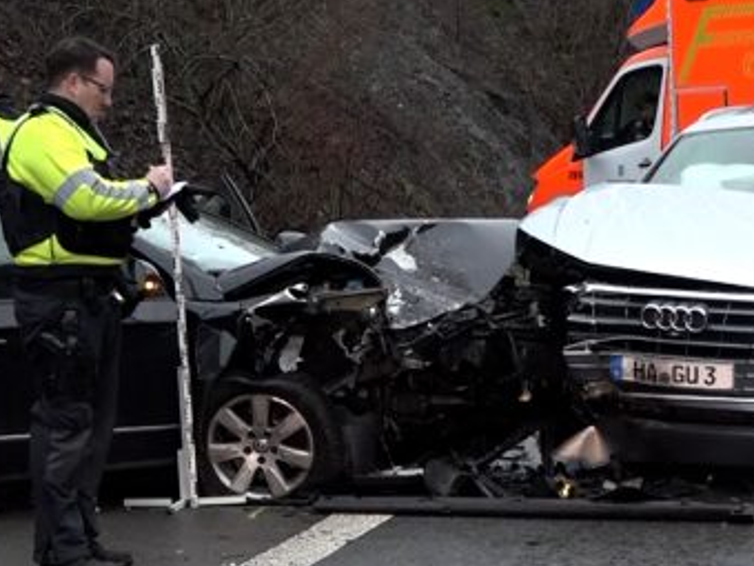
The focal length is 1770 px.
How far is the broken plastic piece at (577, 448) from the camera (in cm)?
797.3
